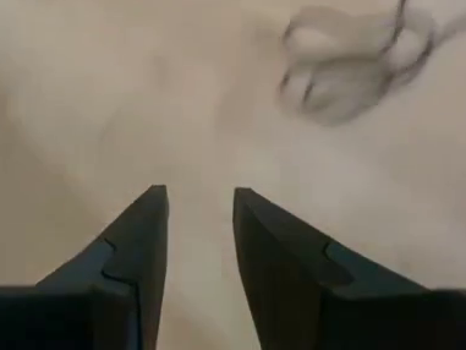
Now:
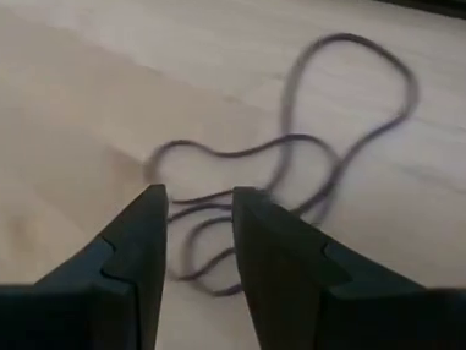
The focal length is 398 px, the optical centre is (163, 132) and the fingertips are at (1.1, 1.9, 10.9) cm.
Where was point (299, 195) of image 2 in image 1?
[400, 60]
